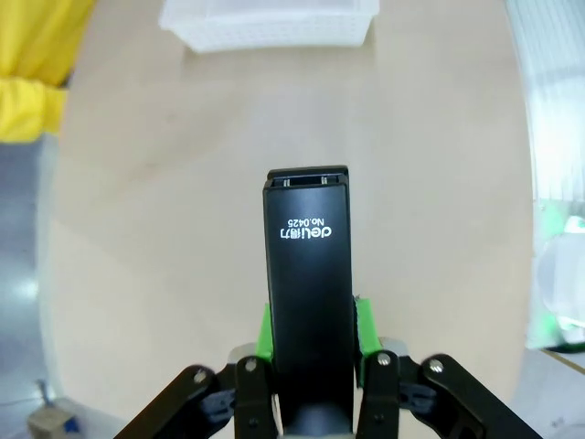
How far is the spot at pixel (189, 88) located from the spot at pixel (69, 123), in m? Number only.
0.187
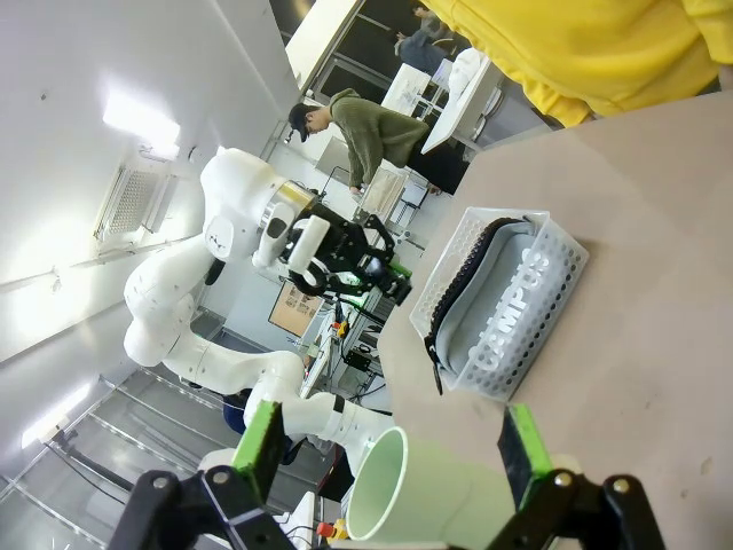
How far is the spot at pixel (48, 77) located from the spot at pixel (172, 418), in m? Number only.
3.273
